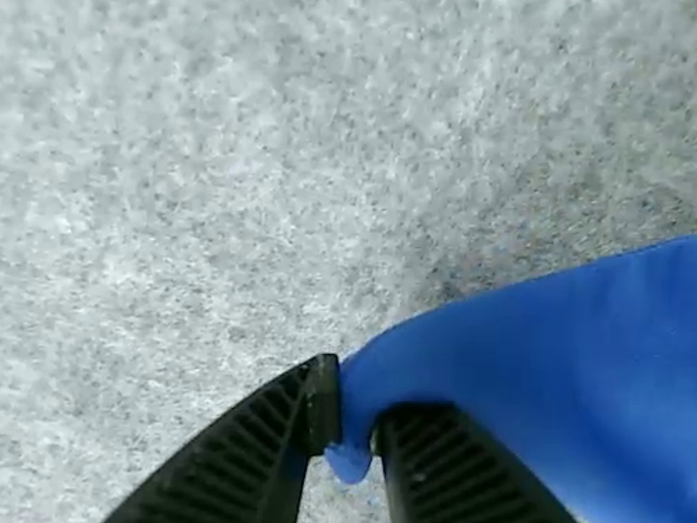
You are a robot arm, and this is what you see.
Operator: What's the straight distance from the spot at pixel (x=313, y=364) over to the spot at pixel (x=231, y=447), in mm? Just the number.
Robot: 30
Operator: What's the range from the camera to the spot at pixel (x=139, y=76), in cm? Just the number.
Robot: 13.7
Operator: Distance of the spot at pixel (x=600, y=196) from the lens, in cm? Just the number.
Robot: 14.4
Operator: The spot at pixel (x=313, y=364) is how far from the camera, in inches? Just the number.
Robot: 5.0
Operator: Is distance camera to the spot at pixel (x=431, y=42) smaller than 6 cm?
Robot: no
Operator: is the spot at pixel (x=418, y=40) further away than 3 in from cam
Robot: yes
